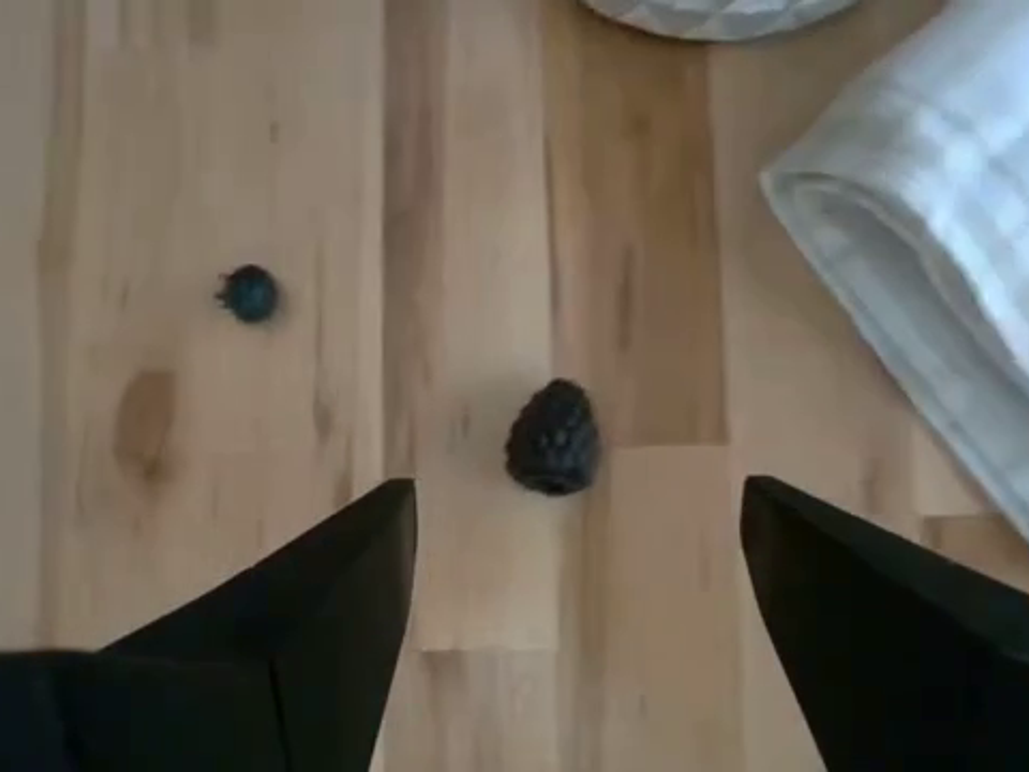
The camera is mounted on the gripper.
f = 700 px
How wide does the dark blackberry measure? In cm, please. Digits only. 2.2
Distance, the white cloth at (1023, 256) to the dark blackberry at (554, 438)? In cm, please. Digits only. 10.8
